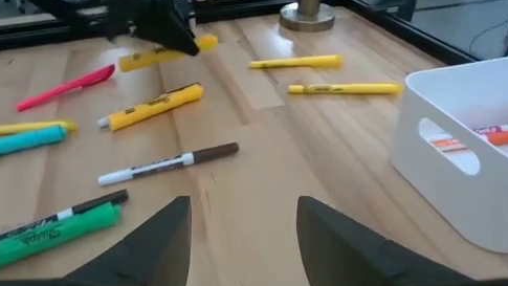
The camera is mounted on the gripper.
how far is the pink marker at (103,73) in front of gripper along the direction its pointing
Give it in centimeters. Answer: Approximately 38.3 cm
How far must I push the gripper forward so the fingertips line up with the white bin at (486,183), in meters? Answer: Approximately 0.109 m
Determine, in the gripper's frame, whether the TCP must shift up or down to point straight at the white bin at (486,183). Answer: Down
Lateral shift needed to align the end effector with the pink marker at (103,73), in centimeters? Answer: Left by 16.6 cm
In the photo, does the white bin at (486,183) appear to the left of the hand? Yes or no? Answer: No
